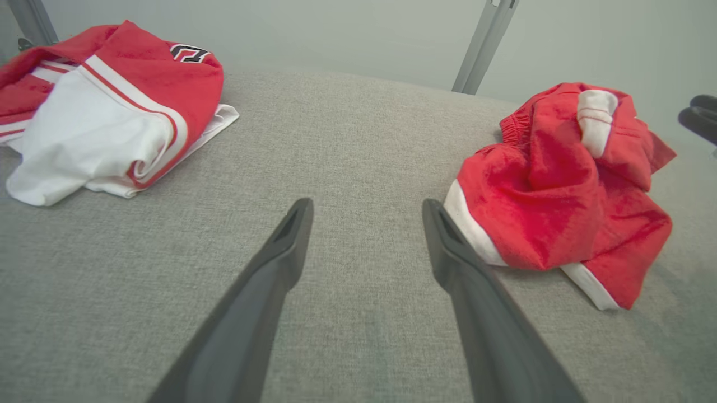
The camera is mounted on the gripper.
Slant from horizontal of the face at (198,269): 0 degrees
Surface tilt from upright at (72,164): 32 degrees
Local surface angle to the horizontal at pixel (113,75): 40 degrees
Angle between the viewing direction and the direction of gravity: 40 degrees
